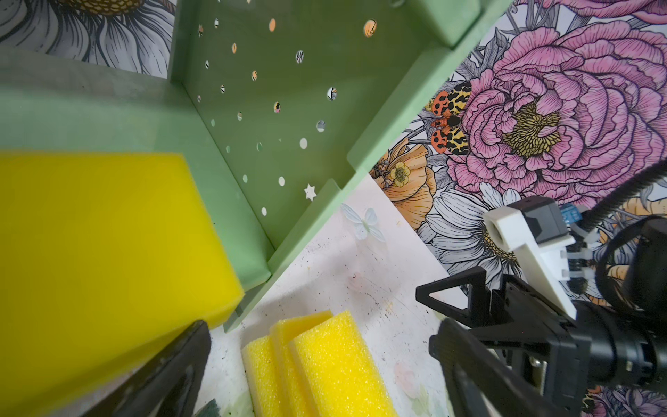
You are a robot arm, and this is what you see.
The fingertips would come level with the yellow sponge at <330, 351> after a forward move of 69 mm.
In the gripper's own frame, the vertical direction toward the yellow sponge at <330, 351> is down.
